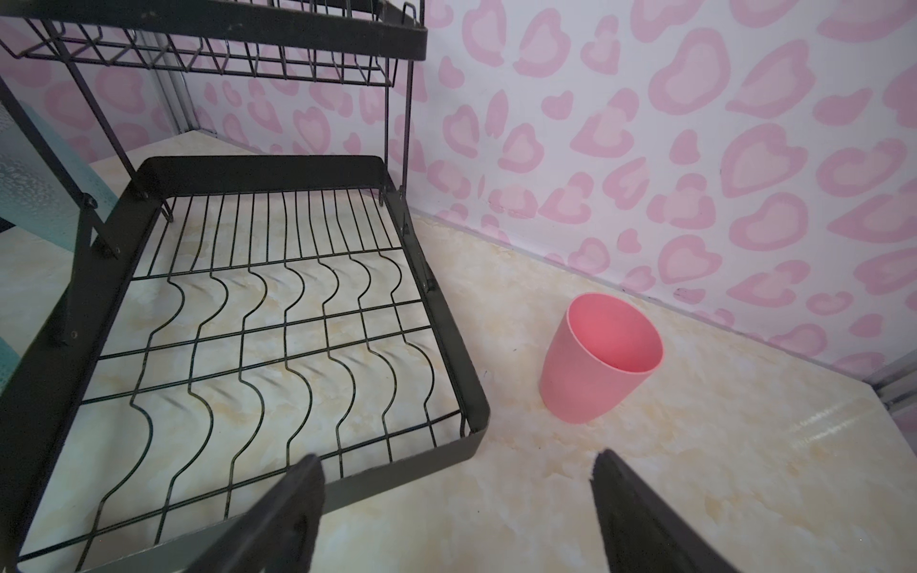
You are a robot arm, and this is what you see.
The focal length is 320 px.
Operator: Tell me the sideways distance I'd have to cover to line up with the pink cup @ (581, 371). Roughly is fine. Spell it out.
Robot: One hundred one millimetres to the right
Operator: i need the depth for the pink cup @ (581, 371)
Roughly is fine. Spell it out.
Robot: Two hundred fifty-four millimetres
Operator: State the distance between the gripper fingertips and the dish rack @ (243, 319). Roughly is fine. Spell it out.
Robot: Two hundred ninety millimetres
